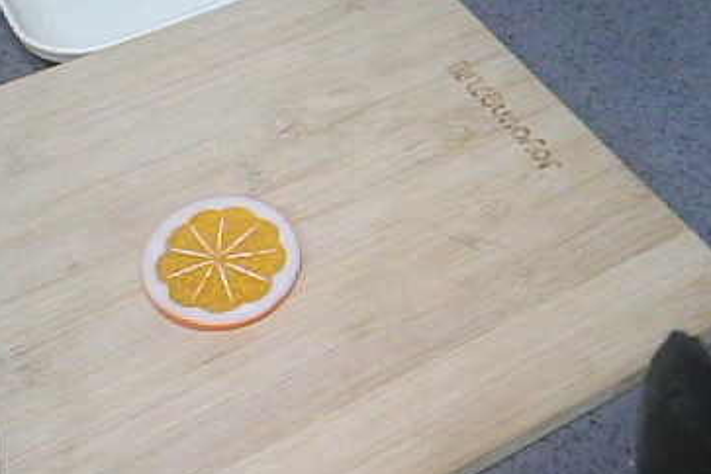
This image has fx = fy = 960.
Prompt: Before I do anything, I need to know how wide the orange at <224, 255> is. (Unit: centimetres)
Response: 5.6 cm

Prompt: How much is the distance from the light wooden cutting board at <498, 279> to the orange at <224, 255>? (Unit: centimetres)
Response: 9.9 cm

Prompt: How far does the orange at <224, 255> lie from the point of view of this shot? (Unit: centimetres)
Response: 34.8 cm

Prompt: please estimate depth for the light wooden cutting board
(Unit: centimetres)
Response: 34.4 cm

